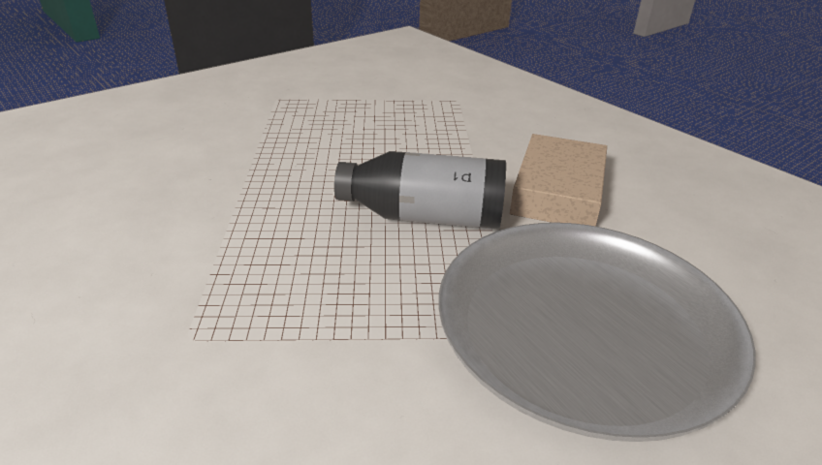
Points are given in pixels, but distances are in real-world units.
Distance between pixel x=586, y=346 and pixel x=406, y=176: 7 inches
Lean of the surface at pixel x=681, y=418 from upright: 63 deg
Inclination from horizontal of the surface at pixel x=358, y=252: 0 deg
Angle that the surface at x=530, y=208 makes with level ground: 90 deg
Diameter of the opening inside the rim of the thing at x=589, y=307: 7 inches
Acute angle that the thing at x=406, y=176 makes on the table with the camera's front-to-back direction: 84 deg
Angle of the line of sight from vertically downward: 55 deg
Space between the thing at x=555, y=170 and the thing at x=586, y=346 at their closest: 1 inch
